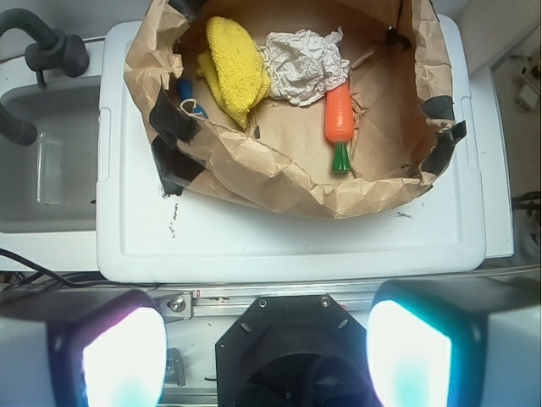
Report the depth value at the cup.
Can't see any cup.
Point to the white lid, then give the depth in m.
(x=279, y=238), 0.277 m
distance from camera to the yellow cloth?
0.251 m.
